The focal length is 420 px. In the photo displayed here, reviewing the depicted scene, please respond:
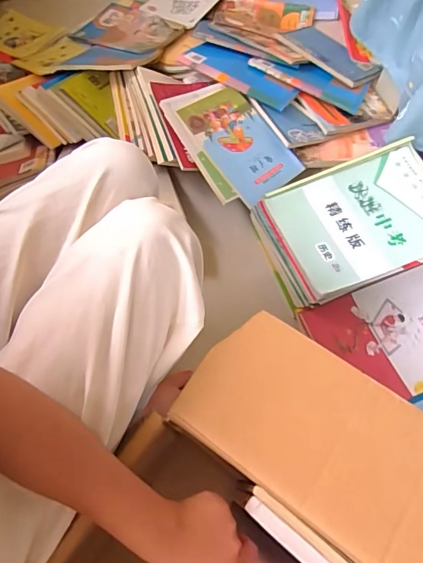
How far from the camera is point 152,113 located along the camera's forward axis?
0.821 metres

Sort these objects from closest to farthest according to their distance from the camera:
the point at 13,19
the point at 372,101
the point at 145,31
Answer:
the point at 372,101 < the point at 145,31 < the point at 13,19

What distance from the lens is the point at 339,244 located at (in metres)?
0.703

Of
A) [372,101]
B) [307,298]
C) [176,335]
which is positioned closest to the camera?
[176,335]

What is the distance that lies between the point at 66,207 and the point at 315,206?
451 millimetres

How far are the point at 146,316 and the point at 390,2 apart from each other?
82.6cm

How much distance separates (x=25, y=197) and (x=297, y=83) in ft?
2.351

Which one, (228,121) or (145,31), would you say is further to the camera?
(145,31)

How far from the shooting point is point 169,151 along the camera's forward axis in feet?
2.640

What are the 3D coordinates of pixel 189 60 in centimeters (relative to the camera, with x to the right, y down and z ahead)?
(-4.9, -49.4, 88.9)

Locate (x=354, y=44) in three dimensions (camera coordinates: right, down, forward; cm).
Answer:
(37.7, -63.2, 108.8)

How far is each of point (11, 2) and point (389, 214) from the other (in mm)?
1366

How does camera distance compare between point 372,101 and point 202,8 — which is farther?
point 202,8

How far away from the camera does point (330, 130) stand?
89.1 cm

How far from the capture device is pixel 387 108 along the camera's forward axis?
98.2 cm

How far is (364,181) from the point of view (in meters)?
0.750

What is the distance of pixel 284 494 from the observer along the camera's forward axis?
40.8cm

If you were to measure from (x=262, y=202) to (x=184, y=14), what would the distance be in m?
0.726

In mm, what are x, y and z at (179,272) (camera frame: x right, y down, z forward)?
(-32, -11, 413)

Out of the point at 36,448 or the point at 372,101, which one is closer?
the point at 36,448

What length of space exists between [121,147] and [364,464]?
40.6 cm

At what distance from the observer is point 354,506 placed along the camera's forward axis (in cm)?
40.3

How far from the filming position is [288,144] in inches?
33.20
